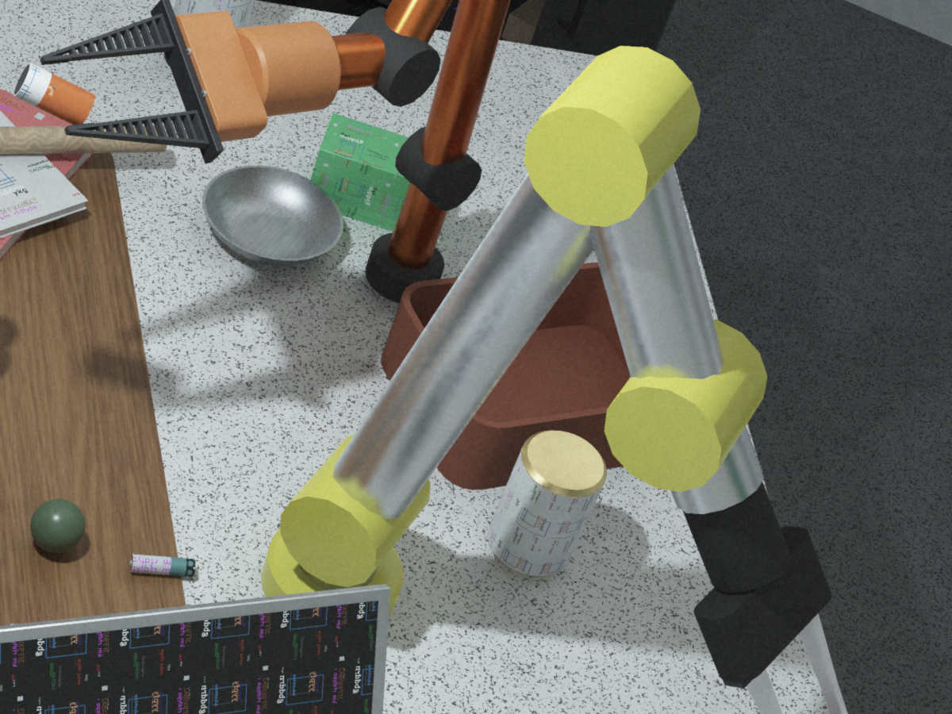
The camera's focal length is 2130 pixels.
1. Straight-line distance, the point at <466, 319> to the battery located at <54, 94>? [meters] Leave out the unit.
0.3
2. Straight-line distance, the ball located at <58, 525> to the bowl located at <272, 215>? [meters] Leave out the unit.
0.5
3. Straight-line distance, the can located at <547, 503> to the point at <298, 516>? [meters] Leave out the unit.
0.2
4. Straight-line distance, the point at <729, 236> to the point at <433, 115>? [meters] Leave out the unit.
1.9
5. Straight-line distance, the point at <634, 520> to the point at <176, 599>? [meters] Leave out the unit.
0.4
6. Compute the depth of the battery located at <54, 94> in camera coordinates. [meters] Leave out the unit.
1.5
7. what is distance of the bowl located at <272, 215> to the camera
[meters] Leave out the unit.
2.0
